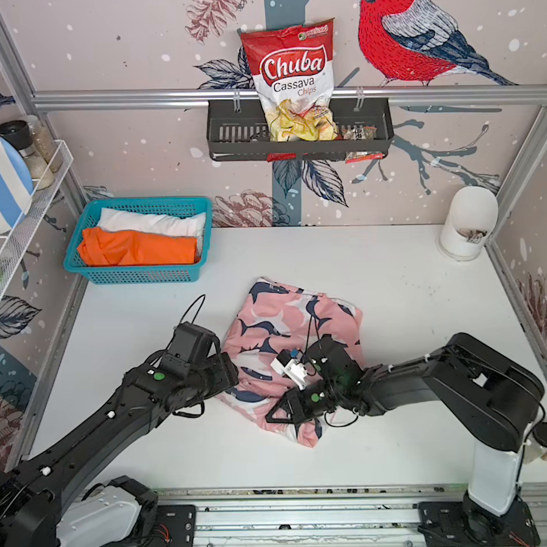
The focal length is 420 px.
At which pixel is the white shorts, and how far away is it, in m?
(193, 227), 1.139 m
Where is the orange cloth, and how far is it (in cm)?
(96, 246), 108.1 cm
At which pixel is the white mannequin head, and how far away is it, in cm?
(474, 208), 110.0 cm
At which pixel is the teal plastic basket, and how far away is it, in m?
(151, 240), 1.118 m
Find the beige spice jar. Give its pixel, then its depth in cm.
(43, 141), 86.5 cm
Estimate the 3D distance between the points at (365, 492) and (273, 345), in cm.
35.5
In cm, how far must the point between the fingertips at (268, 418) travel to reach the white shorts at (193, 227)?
54.3
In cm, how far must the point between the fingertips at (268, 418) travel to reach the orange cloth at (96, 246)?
61.7
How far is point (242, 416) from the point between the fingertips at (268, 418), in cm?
5.5
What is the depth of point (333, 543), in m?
0.74
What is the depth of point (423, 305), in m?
1.07
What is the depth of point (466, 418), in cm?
51.4
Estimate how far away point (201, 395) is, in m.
0.72
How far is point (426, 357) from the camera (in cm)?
58.6
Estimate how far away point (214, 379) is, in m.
0.76
